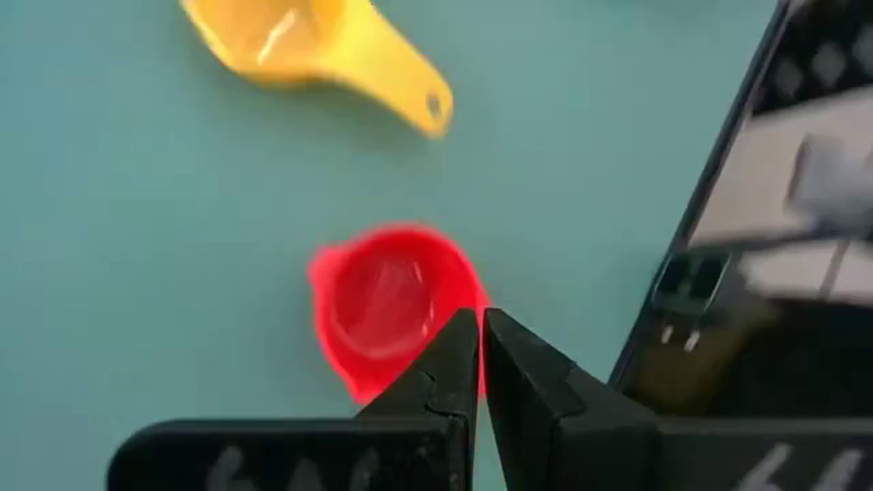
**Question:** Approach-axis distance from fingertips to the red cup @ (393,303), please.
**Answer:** Around 123 millimetres forward.

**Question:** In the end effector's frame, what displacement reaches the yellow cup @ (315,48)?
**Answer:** Shift 68 millimetres to the left, 74 millimetres up and 124 millimetres forward.

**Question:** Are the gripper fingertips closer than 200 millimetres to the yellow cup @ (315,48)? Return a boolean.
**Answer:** true

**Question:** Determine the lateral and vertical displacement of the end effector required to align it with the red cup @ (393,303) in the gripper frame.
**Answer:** To center the red cup @ (393,303) on the tool axis, the gripper moves 36 millimetres to the left and 56 millimetres down.

